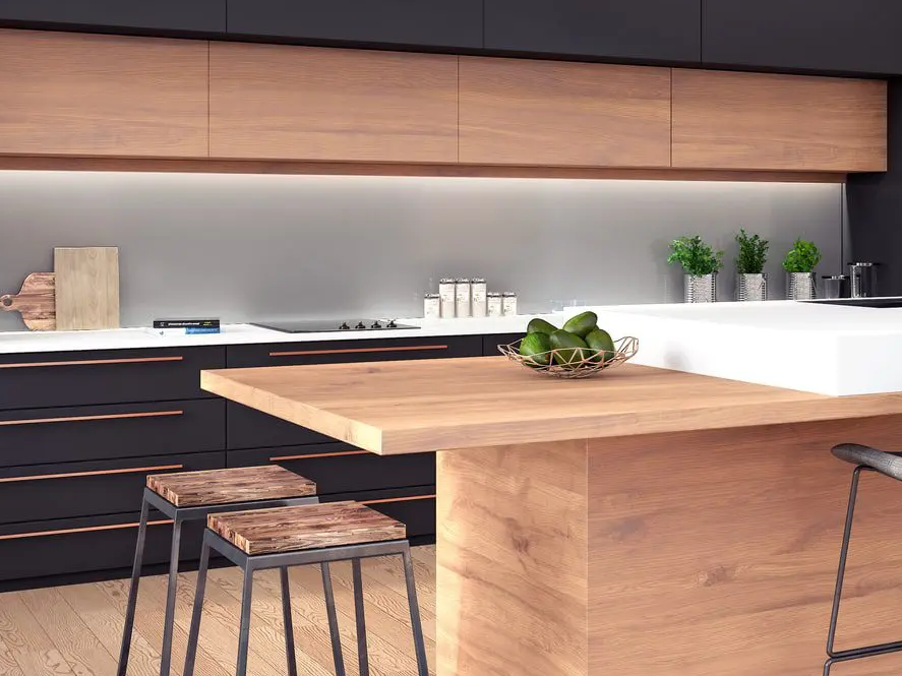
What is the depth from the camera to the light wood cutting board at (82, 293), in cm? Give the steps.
Edges: (87, 246), (87, 330)
Real span across the line of sight ≈ 31.2 cm
Span in the image = 330 - 246 = 84 px
Focal length ≈ 1570 px
Depth = focal length · real span / span in the image = 1570 · 31.2 / 84 = 583.1 cm
